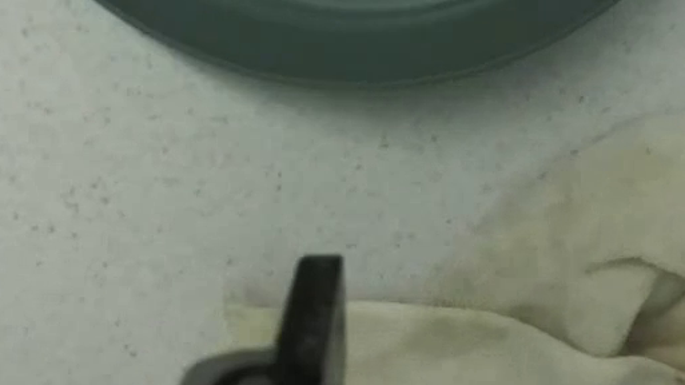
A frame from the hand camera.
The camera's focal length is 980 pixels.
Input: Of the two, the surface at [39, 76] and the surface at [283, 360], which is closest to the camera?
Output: The surface at [283, 360]
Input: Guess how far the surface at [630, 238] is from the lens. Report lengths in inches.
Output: Approximately 12.7 inches
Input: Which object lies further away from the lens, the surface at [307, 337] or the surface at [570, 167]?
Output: The surface at [570, 167]
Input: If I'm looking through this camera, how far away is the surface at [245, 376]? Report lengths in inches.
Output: Approximately 4.6 inches
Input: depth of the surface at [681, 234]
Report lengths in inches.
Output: Approximately 12.5 inches
